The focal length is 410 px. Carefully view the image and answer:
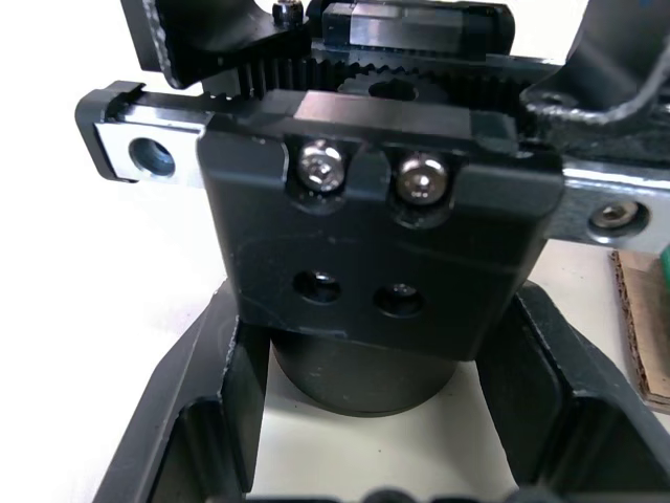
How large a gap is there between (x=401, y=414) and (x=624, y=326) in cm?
6.6

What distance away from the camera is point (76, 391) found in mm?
95

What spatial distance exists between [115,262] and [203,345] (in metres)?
0.072

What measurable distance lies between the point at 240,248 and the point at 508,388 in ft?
0.169

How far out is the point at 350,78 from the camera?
0.212 ft

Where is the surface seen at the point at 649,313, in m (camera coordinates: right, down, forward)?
(0.082, 0.017, 0.106)

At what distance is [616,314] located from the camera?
11.2cm

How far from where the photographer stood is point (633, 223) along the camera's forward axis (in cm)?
5.4

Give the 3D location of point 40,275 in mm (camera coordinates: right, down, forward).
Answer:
(-85, 8, 118)

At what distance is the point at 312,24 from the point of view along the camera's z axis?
0.214 ft

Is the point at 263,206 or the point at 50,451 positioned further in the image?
the point at 50,451

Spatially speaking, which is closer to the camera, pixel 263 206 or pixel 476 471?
pixel 263 206

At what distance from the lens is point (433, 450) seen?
0.286ft

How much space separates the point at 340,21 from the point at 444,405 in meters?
0.081

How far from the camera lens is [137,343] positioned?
0.103 metres

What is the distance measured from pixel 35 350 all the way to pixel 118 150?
0.073m

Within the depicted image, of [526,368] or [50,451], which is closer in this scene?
[526,368]

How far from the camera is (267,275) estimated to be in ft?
0.181

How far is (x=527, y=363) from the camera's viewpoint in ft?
0.214

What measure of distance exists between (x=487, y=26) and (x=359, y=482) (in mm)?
86

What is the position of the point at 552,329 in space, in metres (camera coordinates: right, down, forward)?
(0.034, 0.013, 0.065)
